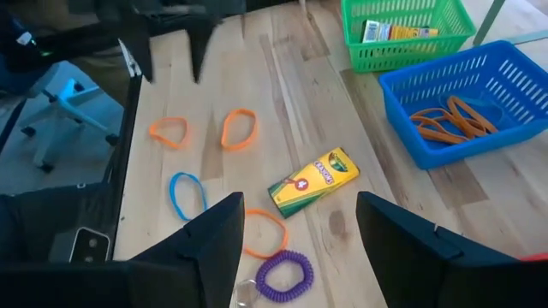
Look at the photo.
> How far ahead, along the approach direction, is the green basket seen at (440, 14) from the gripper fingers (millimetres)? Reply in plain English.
Along where the gripper points, the separation between its tips and the green basket seen at (440, 14) is 346 millimetres.
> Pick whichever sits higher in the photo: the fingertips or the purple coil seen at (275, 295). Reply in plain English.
The fingertips are higher in the photo.
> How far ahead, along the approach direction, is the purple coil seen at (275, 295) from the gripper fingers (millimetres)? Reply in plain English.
Along where the gripper points, the separation between its tips and the purple coil seen at (275, 295) is 98 millimetres.
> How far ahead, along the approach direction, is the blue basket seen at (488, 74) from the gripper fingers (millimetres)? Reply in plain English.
Along where the gripper points, the separation between its tips and the blue basket seen at (488, 74) is 248 millimetres.
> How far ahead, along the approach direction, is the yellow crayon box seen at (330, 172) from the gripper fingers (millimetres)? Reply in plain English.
Along where the gripper points, the separation between its tips and the yellow crayon box seen at (330, 172) is 184 millimetres.
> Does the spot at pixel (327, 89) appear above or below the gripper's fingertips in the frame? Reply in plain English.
In the frame, the spot at pixel (327, 89) is above the gripper's fingertips.
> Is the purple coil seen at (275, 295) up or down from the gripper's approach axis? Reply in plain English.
In the tool frame, pointing straight at the purple coil seen at (275, 295) requires the gripper to move down.
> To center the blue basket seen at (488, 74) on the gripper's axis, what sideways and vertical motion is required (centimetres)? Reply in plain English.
To line the gripper up with the blue basket seen at (488, 74) in its own frame, it should move 24.1 centimetres to the right and 2.9 centimetres up.
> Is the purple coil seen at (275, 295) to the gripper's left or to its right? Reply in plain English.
The purple coil seen at (275, 295) is positioned to the gripper's left.
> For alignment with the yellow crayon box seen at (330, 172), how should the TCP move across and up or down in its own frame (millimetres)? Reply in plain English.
The sideways and vertical offset from the gripper's axis to the yellow crayon box seen at (330, 172) is 45 millimetres to the right and 71 millimetres down.
